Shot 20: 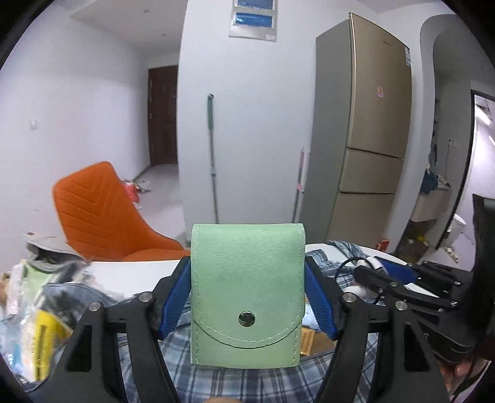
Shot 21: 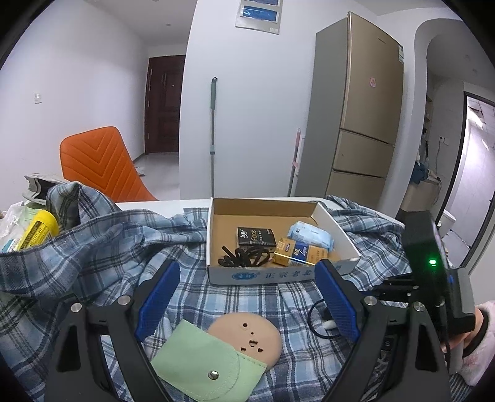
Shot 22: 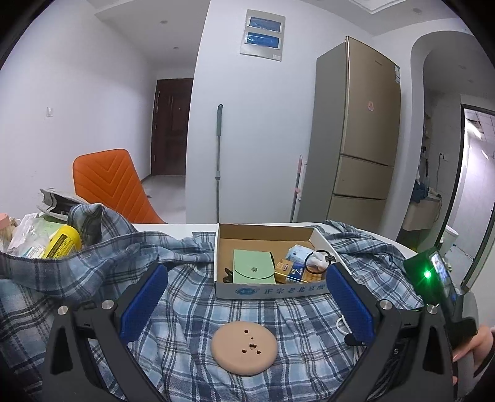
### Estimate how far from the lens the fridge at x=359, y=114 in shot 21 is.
about 0.861 m

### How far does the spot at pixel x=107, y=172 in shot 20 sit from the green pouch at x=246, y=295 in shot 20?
about 0.873 m

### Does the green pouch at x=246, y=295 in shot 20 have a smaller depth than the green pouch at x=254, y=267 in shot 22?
yes

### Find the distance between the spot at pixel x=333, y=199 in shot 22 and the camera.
about 1.089 m

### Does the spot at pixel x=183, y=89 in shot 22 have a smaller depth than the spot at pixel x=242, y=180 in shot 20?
no

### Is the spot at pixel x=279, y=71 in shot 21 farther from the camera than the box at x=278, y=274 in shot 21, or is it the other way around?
the spot at pixel x=279, y=71 in shot 21

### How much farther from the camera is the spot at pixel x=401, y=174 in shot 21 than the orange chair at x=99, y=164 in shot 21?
about 0.590 m

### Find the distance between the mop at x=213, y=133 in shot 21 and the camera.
about 1.268 m

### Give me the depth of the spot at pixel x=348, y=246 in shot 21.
about 0.299 m

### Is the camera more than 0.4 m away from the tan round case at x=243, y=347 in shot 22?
no

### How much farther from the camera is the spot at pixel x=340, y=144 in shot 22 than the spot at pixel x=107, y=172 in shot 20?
0.314 m

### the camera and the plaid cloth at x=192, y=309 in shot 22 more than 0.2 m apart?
yes

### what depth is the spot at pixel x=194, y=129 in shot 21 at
about 1.240 m

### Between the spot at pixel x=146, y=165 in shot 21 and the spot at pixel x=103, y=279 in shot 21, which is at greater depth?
the spot at pixel x=146, y=165 in shot 21

